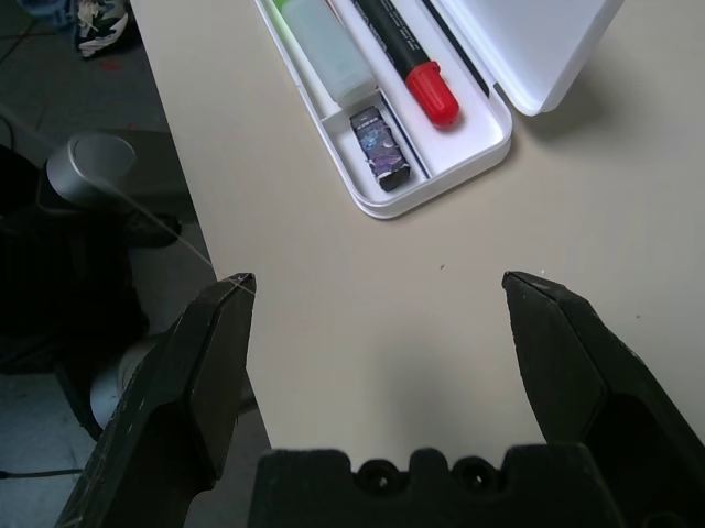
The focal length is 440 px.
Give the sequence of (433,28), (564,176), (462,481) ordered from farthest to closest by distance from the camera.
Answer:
(433,28) > (564,176) > (462,481)

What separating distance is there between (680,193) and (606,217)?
1.30 inches

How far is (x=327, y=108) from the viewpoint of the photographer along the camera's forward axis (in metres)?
0.25

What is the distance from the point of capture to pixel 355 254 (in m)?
0.22

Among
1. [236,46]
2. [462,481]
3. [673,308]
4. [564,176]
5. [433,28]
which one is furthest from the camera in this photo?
[236,46]

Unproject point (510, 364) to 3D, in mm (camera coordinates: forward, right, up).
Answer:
(192, 73, -45)

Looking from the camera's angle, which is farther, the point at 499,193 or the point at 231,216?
the point at 231,216

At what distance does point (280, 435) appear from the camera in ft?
0.68

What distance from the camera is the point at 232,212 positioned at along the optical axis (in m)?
0.25

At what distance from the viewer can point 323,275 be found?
22.5 centimetres

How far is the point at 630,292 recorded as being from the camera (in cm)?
18.9

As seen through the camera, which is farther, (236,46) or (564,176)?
(236,46)

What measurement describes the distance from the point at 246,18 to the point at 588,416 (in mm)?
297

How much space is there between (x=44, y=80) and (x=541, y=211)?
1743mm

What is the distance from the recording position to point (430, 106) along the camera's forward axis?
0.22 meters

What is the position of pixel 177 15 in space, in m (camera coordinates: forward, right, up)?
(0.295, -0.115, 0.169)

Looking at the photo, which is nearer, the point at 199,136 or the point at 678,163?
the point at 678,163

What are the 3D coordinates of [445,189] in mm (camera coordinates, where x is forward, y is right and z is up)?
(221, 50, 37)

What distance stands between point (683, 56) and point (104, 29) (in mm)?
1601

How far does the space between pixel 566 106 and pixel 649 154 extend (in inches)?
1.79

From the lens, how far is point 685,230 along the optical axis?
190 millimetres

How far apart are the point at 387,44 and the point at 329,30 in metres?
0.03

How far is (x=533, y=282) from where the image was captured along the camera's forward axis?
11.0 cm
